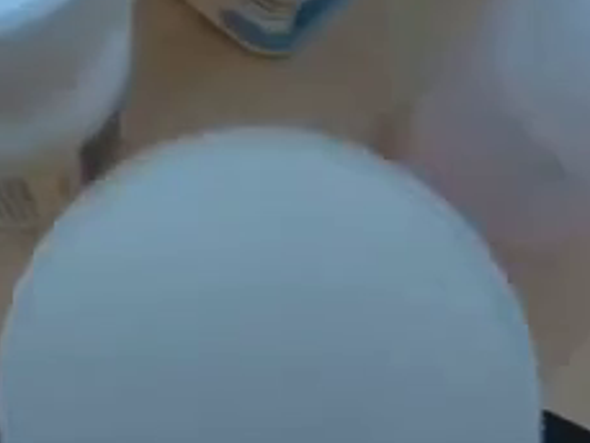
> In this image, which is closer: the spot at (526,1) or the spot at (426,225)?
spot at (426,225)
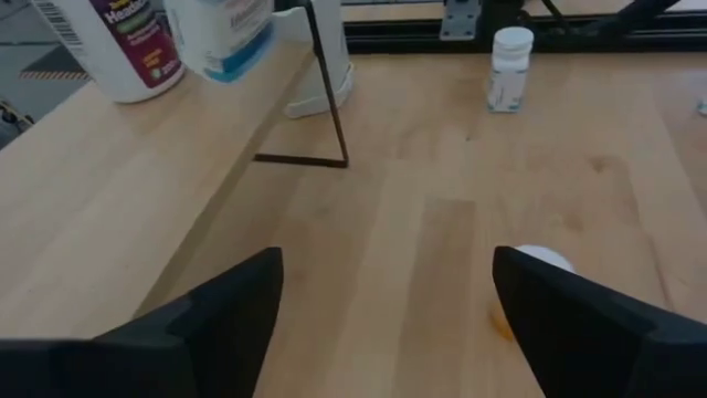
> In this image, which is closer: the spot at (289,219) or the spot at (33,90)?
spot at (289,219)
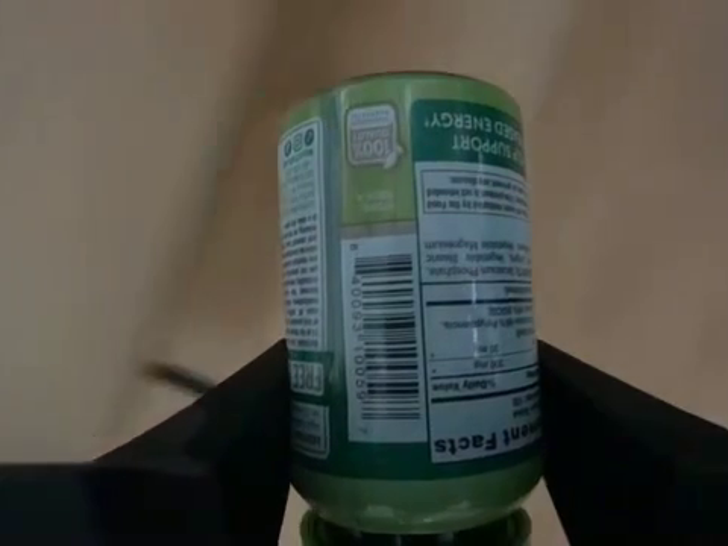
> In this image, which is closer: the spot at (704,281) or the spot at (28,499)?
spot at (28,499)
